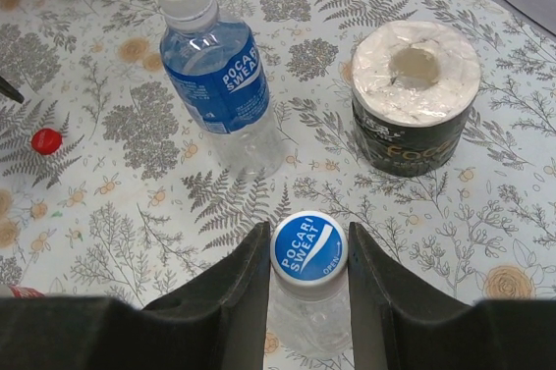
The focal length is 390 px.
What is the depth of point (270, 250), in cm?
12.9
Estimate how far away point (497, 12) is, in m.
0.436
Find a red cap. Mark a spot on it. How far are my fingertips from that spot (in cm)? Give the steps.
Where the fingertips would meet: pixel (311, 232), depth: about 14.9 cm
Red cap: pixel (46, 139), depth: about 43.0 cm
Forward = object depth - fingertip depth = 43.0 - 14.9 = 28.1 cm
Right of the fingertips: about -30.1 cm
Down from the fingertips: about -6.8 cm
Straight-line distance = sqrt(forward^2 + right^2 + down^2) = sqrt(28.1^2 + (-30.1)^2 + (-6.8)^2) = 41.7 cm
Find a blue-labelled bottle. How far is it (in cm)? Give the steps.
Pixel: (210, 55)
Edge pixels: (174, 86), (259, 55)
Span in the image = sqrt((259 - 174)^2 + (86 - 55)^2) = 90 px
Real span: about 6.0 cm
Distance = focal length * real span / span in the image = 390 * 6.0 / 90 = 26.0 cm
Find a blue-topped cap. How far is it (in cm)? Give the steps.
Pixel: (308, 242)
Edge pixels: (309, 211), (309, 298)
Span in the image = 298 - 211 = 87 px
Real span: about 3.0 cm
Distance = focal length * real span / span in the image = 390 * 3.0 / 87 = 13.4 cm
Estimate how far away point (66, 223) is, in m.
0.398
